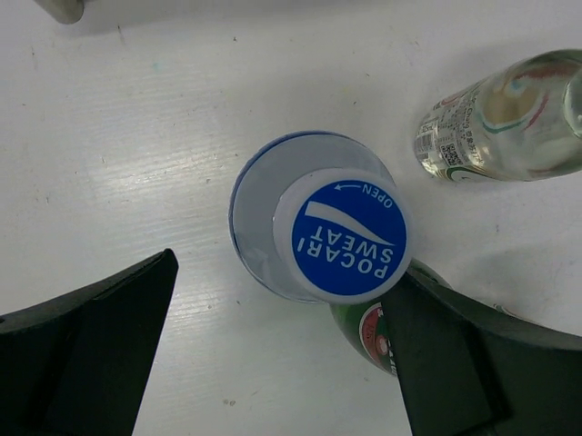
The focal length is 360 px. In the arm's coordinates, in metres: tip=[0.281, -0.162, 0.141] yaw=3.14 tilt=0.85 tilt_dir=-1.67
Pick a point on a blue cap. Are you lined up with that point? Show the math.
Blue cap: pixel (350, 238)
Going straight down, the gripper lands at: (275, 262)
Error right in the picture ~ 0.011 m
Error up in the picture ~ 0.017 m
Picture right, in the arm's axes = (cos(yaw), sin(yaw)) = (cos(3.14), sin(3.14)) = (-1.000, 0.002)
Picture up, in the arm's axes = (-sin(yaw), cos(yaw)) = (-0.002, -1.000)
Move = error right * picture right + error up * picture up = 0.011 * (-1.000, 0.002) + 0.017 * (-0.002, -1.000) = (-0.011, -0.017) m
Goal = tip + move = (0.281, -0.162) + (-0.011, -0.017) = (0.270, -0.179) m
Length of the move = sqrt((-0.011)**2 + (-0.017)**2) = 0.02025 m
Lined up (within 0.02 m)? 0.02025 >= 0.02, so no
